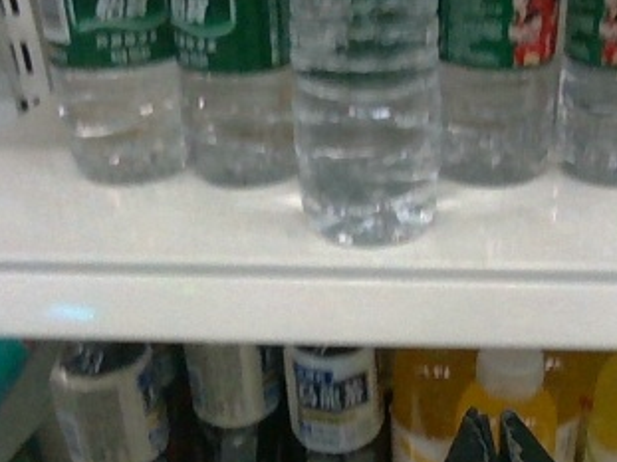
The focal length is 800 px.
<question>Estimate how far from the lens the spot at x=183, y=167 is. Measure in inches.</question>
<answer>Approximately 17.3 inches</answer>
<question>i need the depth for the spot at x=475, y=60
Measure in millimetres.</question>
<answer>Approximately 371 millimetres</answer>
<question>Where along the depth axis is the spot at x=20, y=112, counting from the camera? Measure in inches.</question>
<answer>Approximately 28.5 inches</answer>
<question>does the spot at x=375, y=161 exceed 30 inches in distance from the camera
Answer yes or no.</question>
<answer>No</answer>
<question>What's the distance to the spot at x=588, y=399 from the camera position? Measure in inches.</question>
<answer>Approximately 20.3 inches</answer>
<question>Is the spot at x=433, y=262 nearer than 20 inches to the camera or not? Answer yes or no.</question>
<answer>Yes</answer>
